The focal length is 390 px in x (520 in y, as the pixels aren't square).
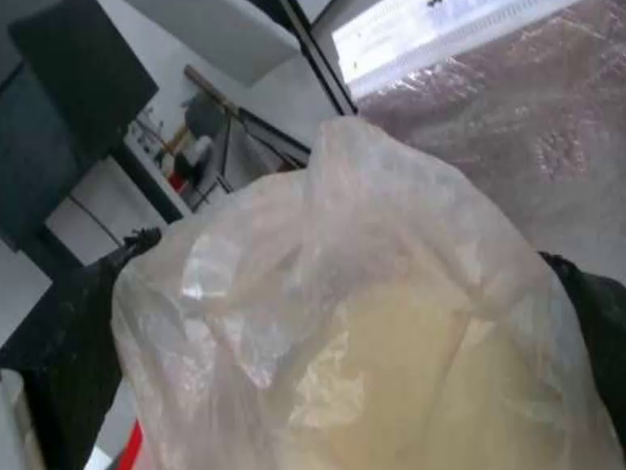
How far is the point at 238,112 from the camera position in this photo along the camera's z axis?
8.825 feet

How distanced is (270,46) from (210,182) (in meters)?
0.593

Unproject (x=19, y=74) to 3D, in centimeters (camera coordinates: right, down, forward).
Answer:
(-62.1, -25.5, 79.6)

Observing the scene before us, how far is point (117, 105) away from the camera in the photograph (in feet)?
3.545

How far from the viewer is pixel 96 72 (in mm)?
1064

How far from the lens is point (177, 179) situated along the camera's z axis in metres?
1.916

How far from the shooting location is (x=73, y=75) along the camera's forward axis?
0.959 metres

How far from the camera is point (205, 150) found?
6.987 feet

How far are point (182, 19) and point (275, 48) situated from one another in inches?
15.15

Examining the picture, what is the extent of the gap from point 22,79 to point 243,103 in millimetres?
2067

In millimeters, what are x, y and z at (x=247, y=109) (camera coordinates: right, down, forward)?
(-471, -681, 2828)

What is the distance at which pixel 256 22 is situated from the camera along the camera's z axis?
141.1 centimetres

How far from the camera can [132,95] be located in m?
1.184

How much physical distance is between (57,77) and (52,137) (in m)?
0.176

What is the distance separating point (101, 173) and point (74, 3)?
37.9 centimetres

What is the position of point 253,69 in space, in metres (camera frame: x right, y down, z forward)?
(-0.259, -0.540, 1.706)

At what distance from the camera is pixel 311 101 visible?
9.425ft
